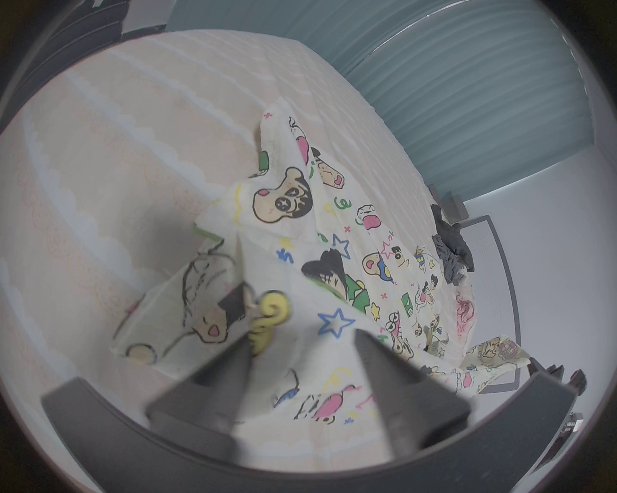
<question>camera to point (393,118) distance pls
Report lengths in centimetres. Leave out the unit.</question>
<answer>101.7</answer>
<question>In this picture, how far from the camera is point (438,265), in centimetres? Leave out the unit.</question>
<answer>37.2</answer>
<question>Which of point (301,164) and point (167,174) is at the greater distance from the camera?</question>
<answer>point (301,164)</answer>
